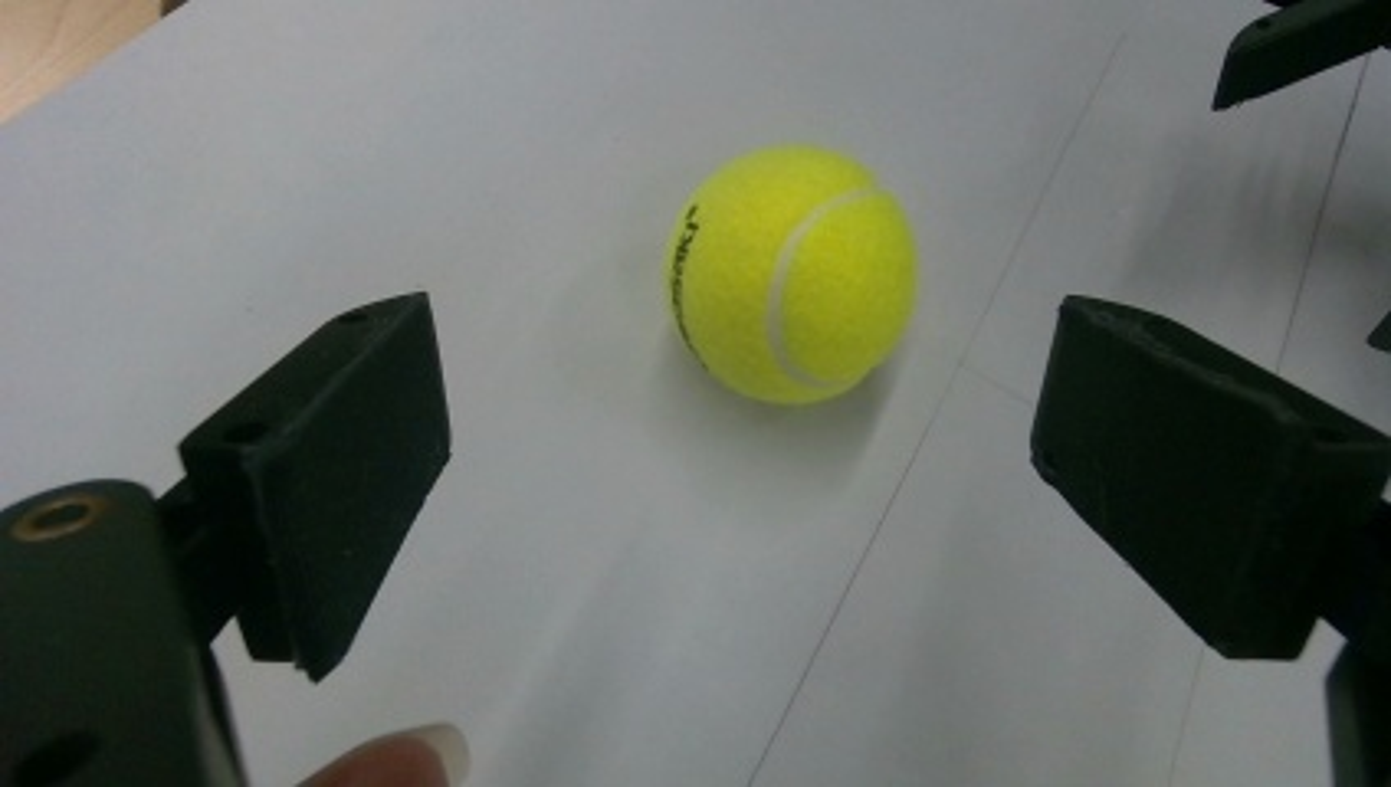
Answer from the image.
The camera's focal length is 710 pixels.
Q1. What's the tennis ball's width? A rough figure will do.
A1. around 59 millimeters

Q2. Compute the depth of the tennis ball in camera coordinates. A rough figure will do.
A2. around 160 millimeters

